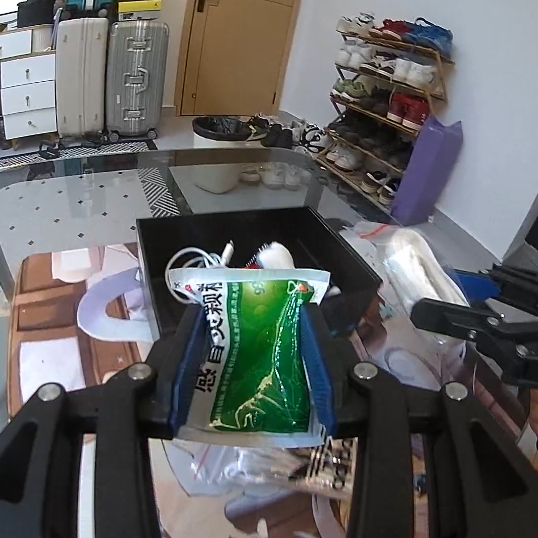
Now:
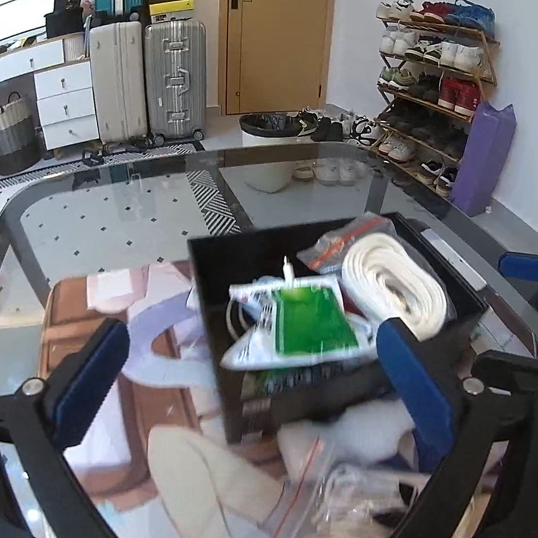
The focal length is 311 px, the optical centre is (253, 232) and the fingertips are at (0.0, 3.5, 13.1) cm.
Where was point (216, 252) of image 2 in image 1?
[161, 233]
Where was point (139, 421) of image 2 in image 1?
[95, 367]
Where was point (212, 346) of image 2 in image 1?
[156, 310]
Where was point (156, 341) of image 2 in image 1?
[110, 305]
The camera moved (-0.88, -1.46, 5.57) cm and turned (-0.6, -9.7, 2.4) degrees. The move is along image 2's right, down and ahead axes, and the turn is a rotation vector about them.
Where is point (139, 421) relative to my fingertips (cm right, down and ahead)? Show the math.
Same point in image 1: (95, 367)
Lens distortion: too large to triangulate
Depth ≈ 16.3 cm
Right of the camera ≈ -7.4 cm
Down from the camera ≈ 12.2 cm
From the fingertips = (right, down, depth) − fingertips = (-7.4, 12.2, 16.3) − (0.0, 3.5, 13.1) = (-7.4, 8.7, 3.2) cm
Is that point where the fingertips would close? no
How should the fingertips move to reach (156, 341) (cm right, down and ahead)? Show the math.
Same point in image 1: (110, 305)
Lens distortion: large, but it mostly cancels out here
With the camera's turn undone = (110, 305) rotated by (0.6, 9.7, -2.4) degrees = (173, 302)
Parallax in y = 302 − 341 = -39 px
Pixels from centre = 302 − 232 = 70 px
Depth = (focal length × move down − pixels from centre × move ahead) ÷ parallax = (311 × (-1.46) − 70 × 5.57) ÷ (-39) = (-454.06 − 389.9) ÷ (-39) = -843.96 ÷ (-39) = 21.6 cm
Right of the camera ≈ -7.3 cm
Down from the camera ≈ 8.2 cm
From the fingertips = (right, down, depth) − fingertips = (-7.3, 8.2, 21.6) − (0.0, 3.5, 13.1) = (-7.3, 4.7, 8.5) cm
Is that point where the fingertips would close? no
